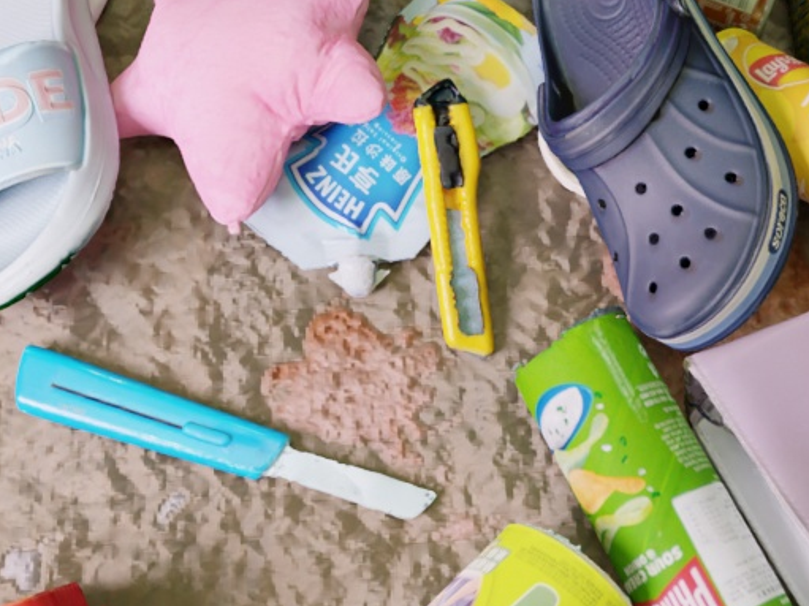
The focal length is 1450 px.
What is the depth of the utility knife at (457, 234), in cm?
78.5
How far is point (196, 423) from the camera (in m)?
0.73
